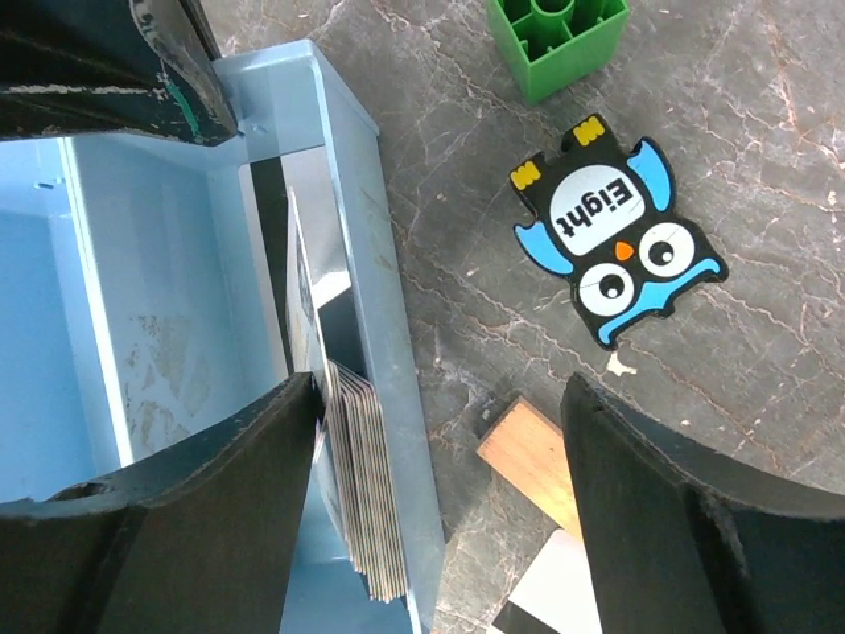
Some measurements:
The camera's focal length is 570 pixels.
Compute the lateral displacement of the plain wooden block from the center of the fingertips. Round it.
right by 0.03 m
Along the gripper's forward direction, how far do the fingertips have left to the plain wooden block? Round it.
roughly 0.01 m
